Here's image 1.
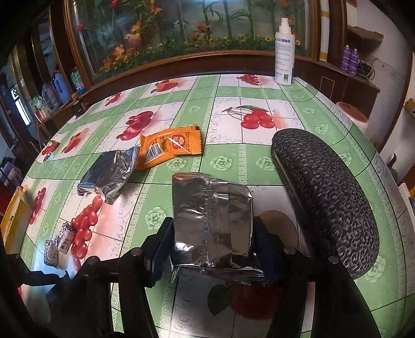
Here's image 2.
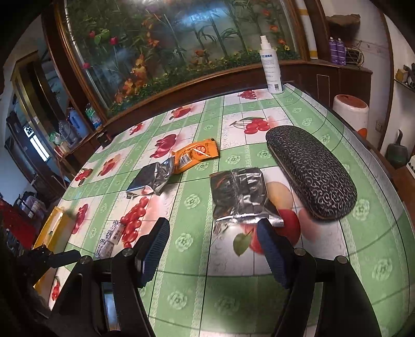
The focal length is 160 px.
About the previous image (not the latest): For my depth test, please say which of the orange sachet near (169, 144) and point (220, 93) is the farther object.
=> Point (220, 93)
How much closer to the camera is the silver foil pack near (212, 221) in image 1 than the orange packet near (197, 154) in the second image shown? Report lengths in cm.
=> 15.3 centimeters
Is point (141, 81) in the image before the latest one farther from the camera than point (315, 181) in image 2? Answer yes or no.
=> Yes
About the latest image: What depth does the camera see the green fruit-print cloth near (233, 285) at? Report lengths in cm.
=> 12.3 centimeters
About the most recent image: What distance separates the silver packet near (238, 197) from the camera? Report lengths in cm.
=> 16.1 centimeters
